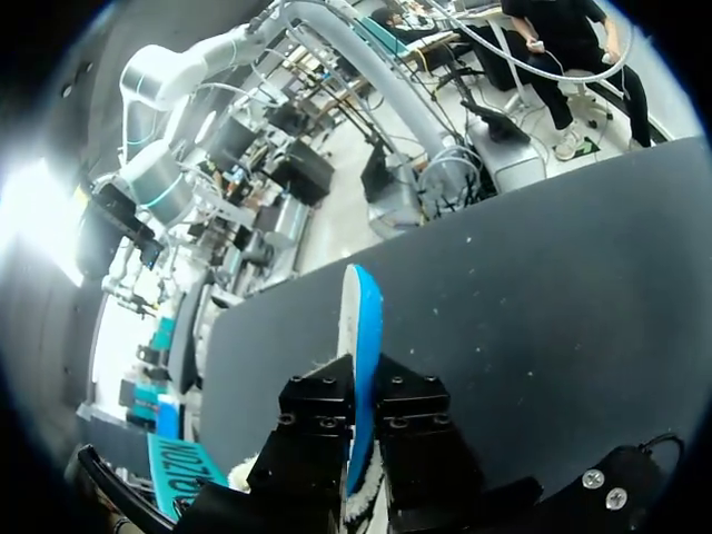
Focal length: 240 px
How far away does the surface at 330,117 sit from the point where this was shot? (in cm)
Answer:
323.3 centimetres.
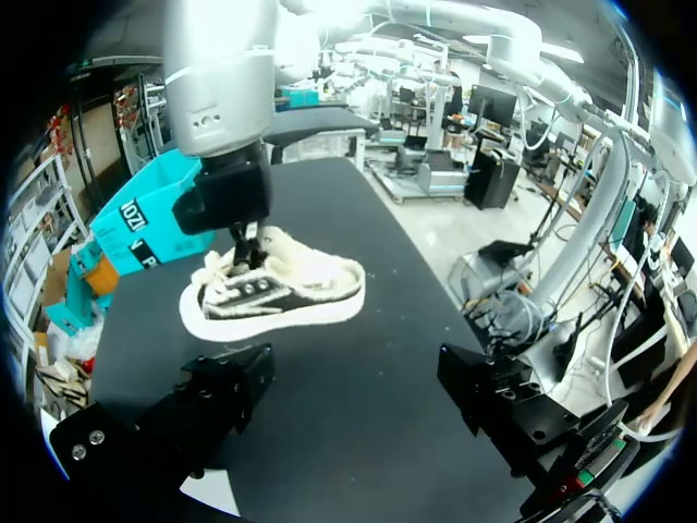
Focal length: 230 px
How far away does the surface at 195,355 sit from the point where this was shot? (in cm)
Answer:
25.0 centimetres.
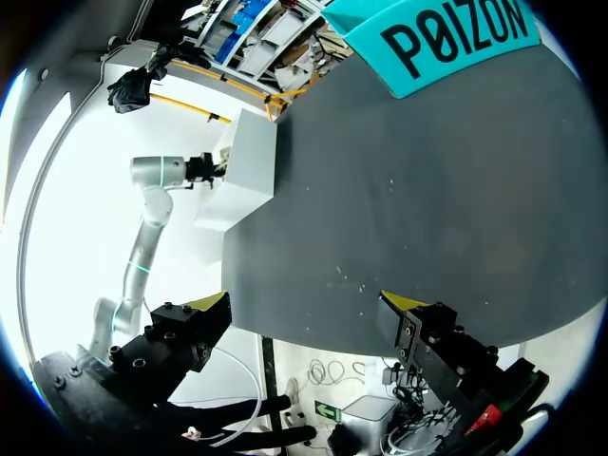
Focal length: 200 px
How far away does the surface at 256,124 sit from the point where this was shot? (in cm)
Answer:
55.4 centimetres.
